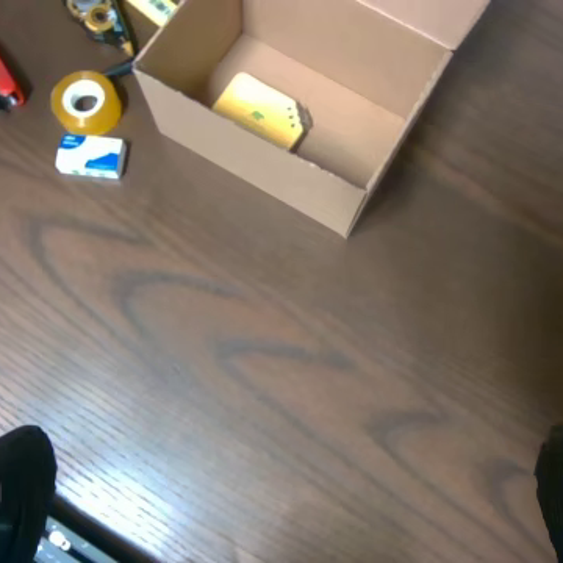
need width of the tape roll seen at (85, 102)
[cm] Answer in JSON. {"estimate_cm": 5.9}
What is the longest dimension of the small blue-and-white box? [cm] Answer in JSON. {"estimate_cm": 5.9}
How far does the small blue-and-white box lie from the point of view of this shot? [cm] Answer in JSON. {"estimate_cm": 42.8}
